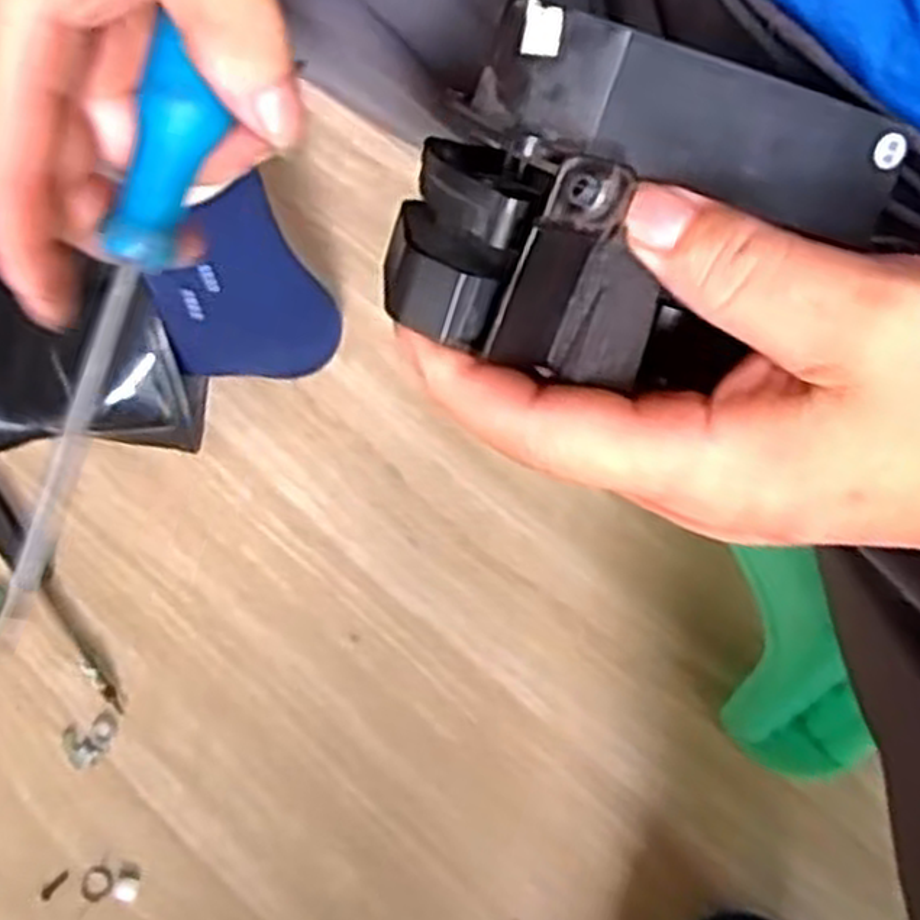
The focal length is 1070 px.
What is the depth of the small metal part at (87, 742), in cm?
60.1
